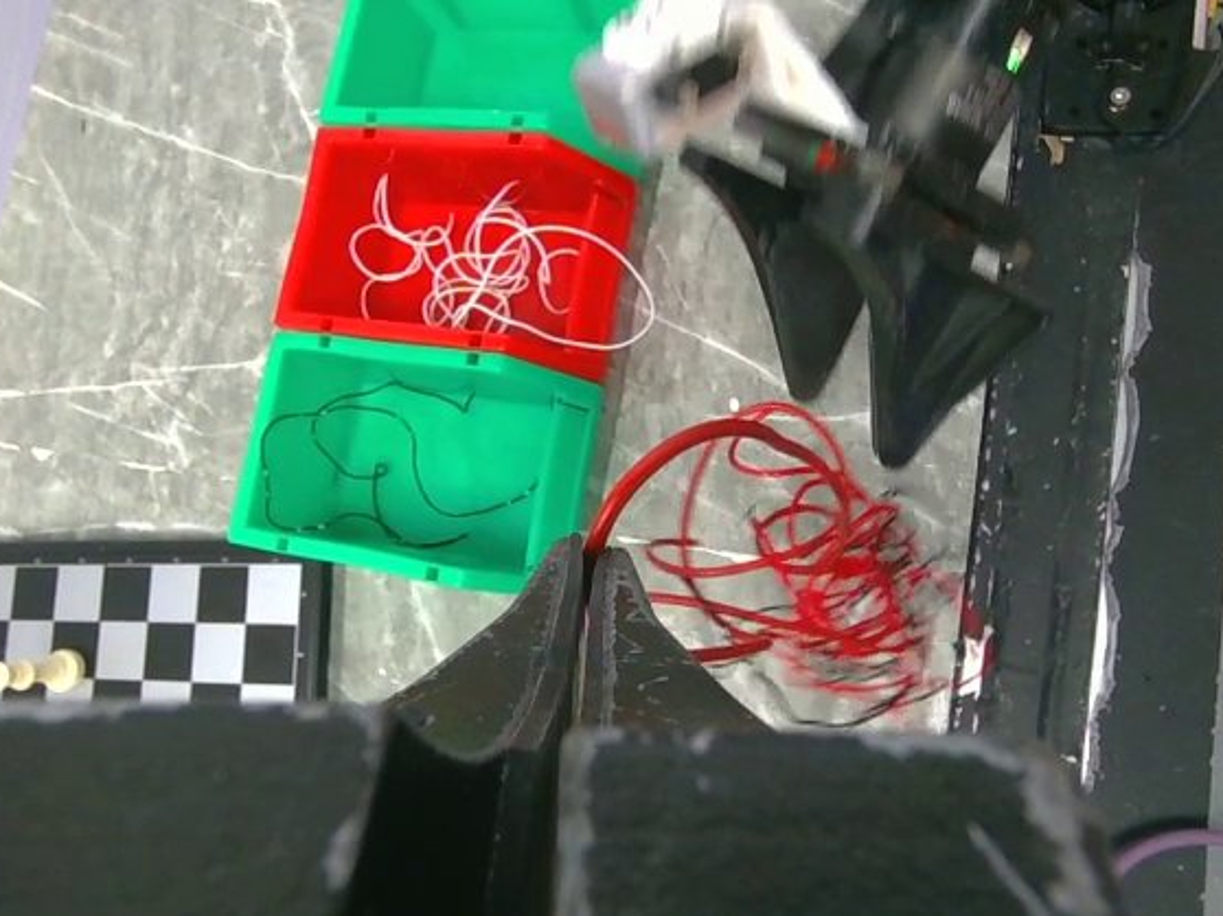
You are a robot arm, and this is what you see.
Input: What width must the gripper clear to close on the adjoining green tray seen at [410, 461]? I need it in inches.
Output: 4.6 inches
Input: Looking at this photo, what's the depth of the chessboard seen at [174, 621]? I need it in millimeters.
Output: 529 millimeters
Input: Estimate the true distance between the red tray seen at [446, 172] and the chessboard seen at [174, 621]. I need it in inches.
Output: 12.7 inches
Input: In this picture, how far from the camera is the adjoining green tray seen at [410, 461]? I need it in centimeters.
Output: 52.7 centimeters
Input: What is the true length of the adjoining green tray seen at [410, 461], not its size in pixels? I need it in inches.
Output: 7.2 inches
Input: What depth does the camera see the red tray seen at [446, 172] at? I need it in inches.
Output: 19.6 inches
